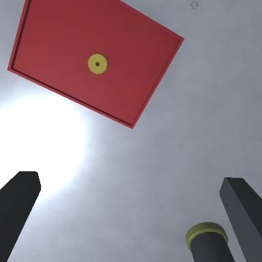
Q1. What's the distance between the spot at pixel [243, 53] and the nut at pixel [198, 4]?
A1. ~10.1 cm

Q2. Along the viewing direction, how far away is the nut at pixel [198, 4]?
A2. ~28.9 cm

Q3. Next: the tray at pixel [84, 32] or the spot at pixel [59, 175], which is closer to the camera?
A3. the tray at pixel [84, 32]

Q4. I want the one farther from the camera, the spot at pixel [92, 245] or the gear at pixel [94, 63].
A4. the spot at pixel [92, 245]

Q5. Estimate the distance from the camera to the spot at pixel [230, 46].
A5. ~31.6 cm

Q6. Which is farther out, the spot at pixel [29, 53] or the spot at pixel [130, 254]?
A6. the spot at pixel [130, 254]

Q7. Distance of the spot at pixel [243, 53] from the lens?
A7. ~32.0 cm

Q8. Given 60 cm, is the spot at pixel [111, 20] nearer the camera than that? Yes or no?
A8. yes

